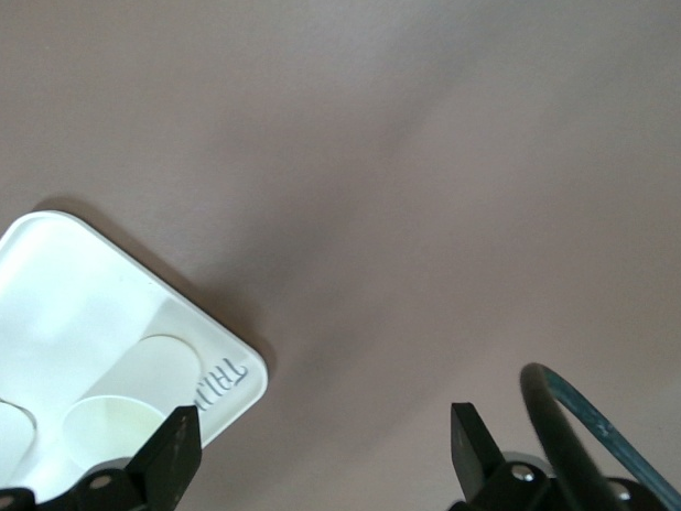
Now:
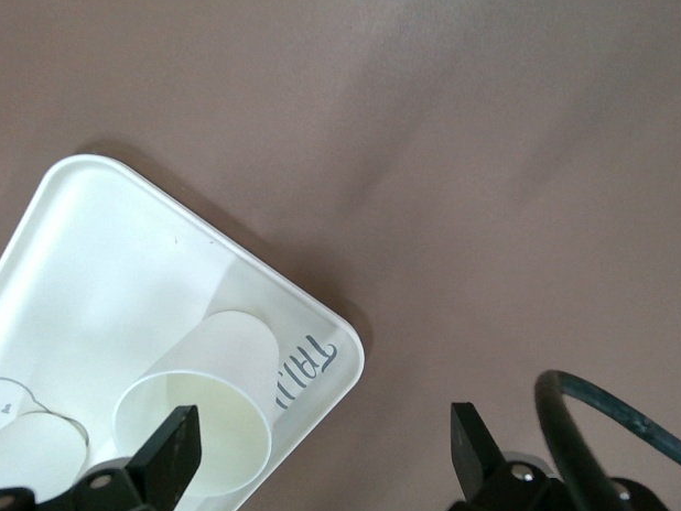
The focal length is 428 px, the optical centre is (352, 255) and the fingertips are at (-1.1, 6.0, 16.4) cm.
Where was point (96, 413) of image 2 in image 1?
[44, 404]
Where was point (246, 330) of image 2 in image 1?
[172, 355]
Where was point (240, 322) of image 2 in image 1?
[169, 348]
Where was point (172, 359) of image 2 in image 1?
[111, 381]
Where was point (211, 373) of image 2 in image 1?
[138, 398]
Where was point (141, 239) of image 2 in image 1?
[91, 276]
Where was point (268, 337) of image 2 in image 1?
[191, 359]
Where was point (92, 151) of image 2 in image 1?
[52, 207]
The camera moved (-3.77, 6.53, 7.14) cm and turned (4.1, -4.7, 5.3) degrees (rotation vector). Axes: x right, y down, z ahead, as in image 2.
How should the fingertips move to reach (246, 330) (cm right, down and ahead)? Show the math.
In image 1: (172, 355)
Lens distortion: small
Corrected for the turn = (172, 355) rotated by (-4.1, 4.7, -5.3) degrees = (220, 399)
Parallax in y = 399 - 330 = 69 px
Pixels from centre = 399 - 255 = 144 px
Depth = (focal length × move down - pixels from centre × move ahead) / parallax = (428 × 6.53 - 144 × 7.14) / 69 = (2794.84 - 1028.16) / 69 = 1766.68 / 69 = 25.6 cm
Right of the camera = (x - centre x) × depth / focal length = (246 - 352) × 25.6 / 428 = -6.3 cm
Down from the camera = (y - centre y) × depth / focal length = (330 - 255) × 25.6 / 428 = 4.5 cm
From the fingertips = (right, down, depth) - fingertips = (-6.3, 4.5, 25.6) - (-1.1, 6.0, 16.4) = (-5.2, -1.5, 9.2) cm
Would the fingertips close on that exact spot? no
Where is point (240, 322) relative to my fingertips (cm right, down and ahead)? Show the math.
In image 1: (169, 348)
Lens distortion: small
Corrected for the turn = (169, 348) rotated by (-4.1, 4.7, -5.3) degrees = (217, 392)
Parallax in y = 392 - 322 = 70 px
Pixels from centre = 392 - 255 = 137 px
Depth = (focal length × move down - pixels from centre × move ahead) / parallax = (428 × 6.53 - 137 × 7.14) / 70 = (2794.84 - 978.18) / 70 = 1816.66 / 70 = 26.0 cm
Right of the camera = (x - centre x) × depth / focal length = (240 - 352) × 26.0 / 428 = -6.8 cm
Down from the camera = (y - centre y) × depth / focal length = (322 - 255) × 26.0 / 428 = 4.1 cm
From the fingertips = (right, down, depth) - fingertips = (-6.8, 4.1, 26.0) - (-1.1, 6.0, 16.4) = (-5.7, -1.9, 9.6) cm
Would the fingertips close on that exact spot? no
